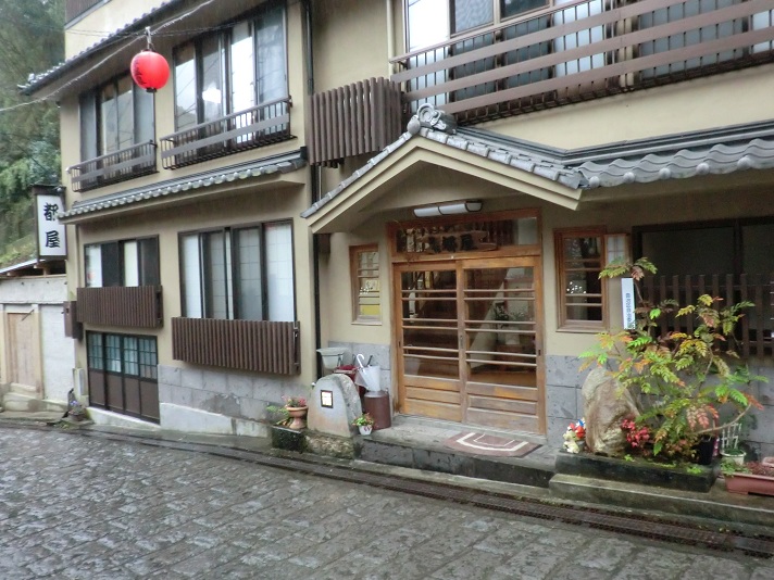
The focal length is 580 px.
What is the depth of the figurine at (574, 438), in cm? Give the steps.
Opposite edges: (577, 420), (576, 453)
True size ~ 27.8 cm
Size in the image = sqrt((577 - 576)**2 + (453 - 420)**2) = 33 px
Distance = focal length * true size / size in the image = 580 * 27.8 / 33 = 488.6 cm
